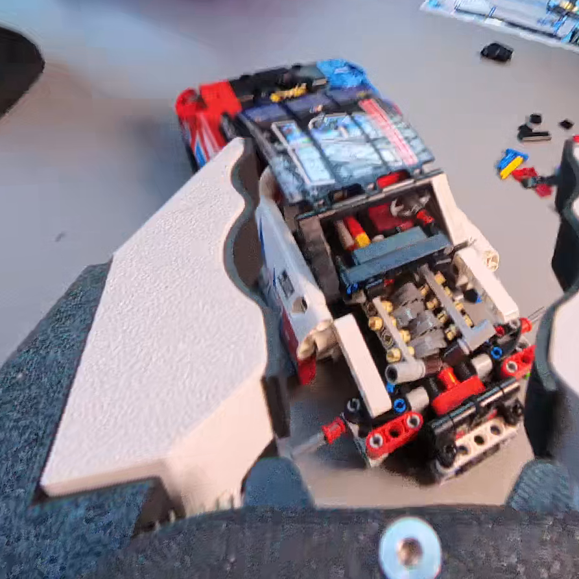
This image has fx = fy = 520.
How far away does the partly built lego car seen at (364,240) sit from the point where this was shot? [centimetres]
Approximately 22.5 cm.
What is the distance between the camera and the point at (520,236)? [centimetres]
Around 28.6 cm.
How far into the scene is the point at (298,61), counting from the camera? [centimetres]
Around 40.2 cm.
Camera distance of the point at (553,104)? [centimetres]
Looks like 35.5 cm.
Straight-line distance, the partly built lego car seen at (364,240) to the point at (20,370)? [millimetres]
They're about 159 mm apart.
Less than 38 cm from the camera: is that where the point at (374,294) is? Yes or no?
yes
